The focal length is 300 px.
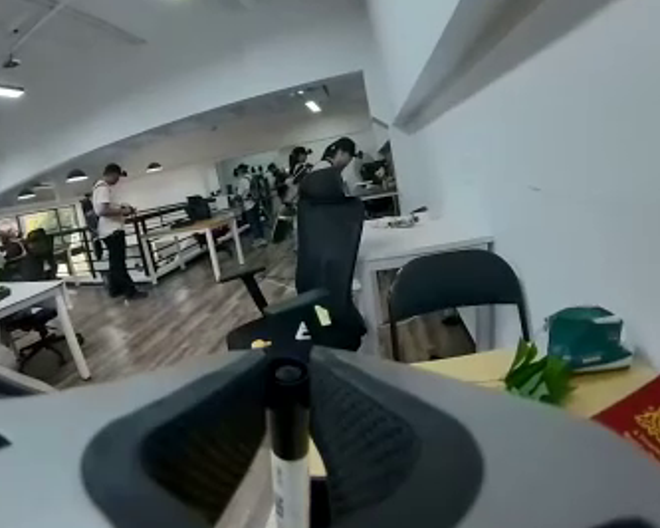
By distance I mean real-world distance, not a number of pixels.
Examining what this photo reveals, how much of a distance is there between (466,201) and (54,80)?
234.05 inches

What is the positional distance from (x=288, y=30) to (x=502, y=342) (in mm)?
3441

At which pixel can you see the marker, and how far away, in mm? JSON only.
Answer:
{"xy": [284, 481], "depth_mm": 127}

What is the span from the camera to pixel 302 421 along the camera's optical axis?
0.115 m

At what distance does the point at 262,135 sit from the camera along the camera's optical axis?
4.435 meters

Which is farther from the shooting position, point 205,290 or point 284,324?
point 205,290

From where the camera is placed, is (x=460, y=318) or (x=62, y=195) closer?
(x=460, y=318)

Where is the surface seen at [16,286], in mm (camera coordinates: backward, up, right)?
(-1556, -290, -2274)

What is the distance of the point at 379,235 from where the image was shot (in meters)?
1.575

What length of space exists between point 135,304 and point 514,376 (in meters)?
3.994

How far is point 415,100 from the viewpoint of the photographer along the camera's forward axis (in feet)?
5.622

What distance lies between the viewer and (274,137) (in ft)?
14.550

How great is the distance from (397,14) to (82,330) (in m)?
3.995

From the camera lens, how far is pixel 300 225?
1575 millimetres

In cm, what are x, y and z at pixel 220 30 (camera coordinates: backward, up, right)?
(-272.6, 274.1, -125.4)

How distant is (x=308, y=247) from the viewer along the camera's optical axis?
151.2 centimetres

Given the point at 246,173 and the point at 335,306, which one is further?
the point at 246,173

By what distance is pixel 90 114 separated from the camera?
10.585 feet
